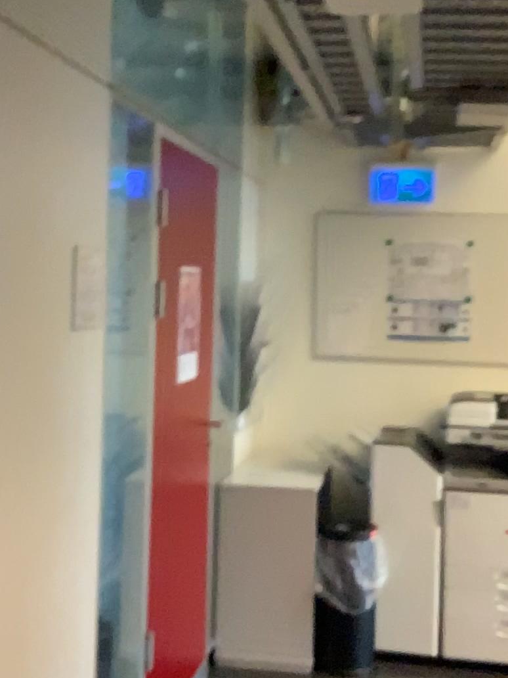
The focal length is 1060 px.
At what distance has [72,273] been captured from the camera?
271 centimetres

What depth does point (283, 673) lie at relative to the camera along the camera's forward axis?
4.54 metres

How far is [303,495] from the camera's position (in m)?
4.54

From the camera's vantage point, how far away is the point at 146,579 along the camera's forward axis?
3.47m

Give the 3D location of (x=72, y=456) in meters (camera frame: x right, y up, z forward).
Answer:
(-0.47, -0.30, 2.76)

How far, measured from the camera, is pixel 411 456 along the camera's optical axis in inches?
190

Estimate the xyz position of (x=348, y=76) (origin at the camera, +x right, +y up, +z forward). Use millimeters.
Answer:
(296, 827, 3302)

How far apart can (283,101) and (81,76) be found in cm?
175

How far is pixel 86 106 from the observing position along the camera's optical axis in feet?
9.15

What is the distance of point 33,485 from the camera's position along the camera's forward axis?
2498 mm

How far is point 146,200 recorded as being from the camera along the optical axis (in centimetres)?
335

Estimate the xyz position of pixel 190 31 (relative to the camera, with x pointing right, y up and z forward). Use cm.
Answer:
(-29, 138, 473)

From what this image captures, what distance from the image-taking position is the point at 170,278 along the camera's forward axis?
3507mm
